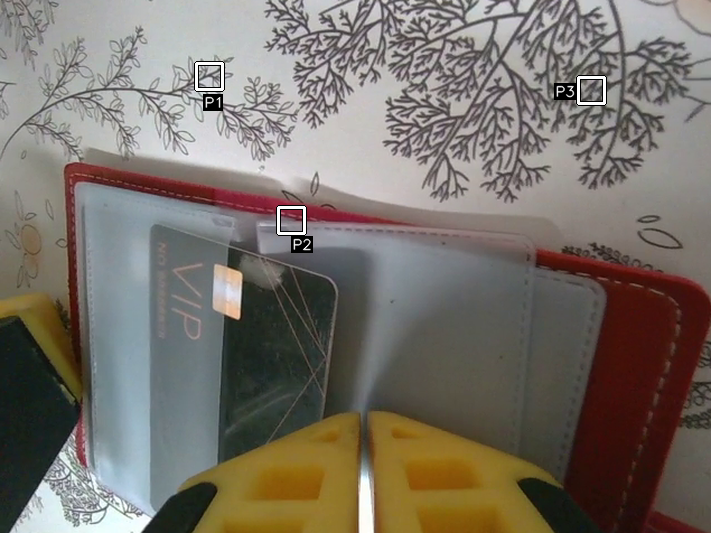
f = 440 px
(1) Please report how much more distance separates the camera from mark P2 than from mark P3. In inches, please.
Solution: Approximately 1.1 inches.
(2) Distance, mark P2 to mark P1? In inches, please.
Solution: Approximately 1.7 inches.
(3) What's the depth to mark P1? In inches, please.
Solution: Approximately 4.2 inches.
